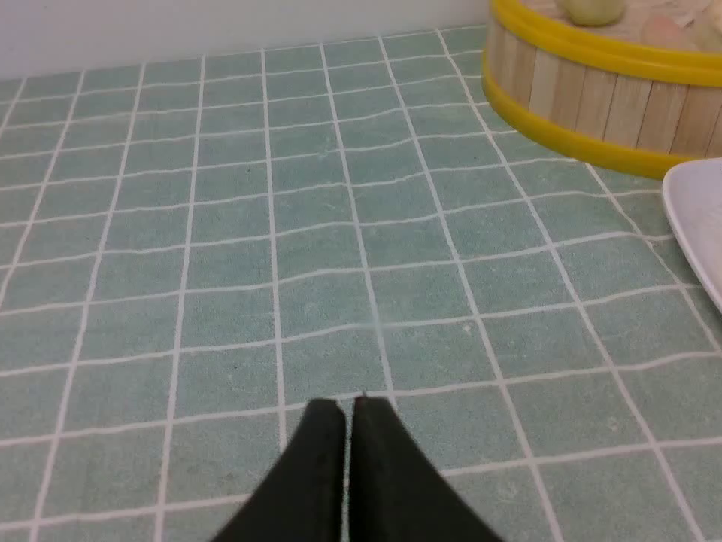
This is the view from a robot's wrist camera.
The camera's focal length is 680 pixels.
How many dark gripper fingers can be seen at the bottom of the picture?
There are two dark gripper fingers at the bottom.
From this vantage point, how far off is the plate at (714, 219)? Answer in a sentence.
The plate at (714, 219) sits about 14.2 inches away.
which of the point at (719, 440) and the point at (156, 336) does the camera see from farther away
Answer in a sentence.
The point at (156, 336) is further.
Guess how far the point at (476, 45) is from the lens. Tell me briefly.
Approximately 21.2 inches.
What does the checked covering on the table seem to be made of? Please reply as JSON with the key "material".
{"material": "fabric"}
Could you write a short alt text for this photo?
A robot gripper points over a green and white checked tablecloth, with a yellow-rimmed round container and part of a white dish at the right.
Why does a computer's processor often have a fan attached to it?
The fan carries away the heat the processor makes so that it doesn't overheat.
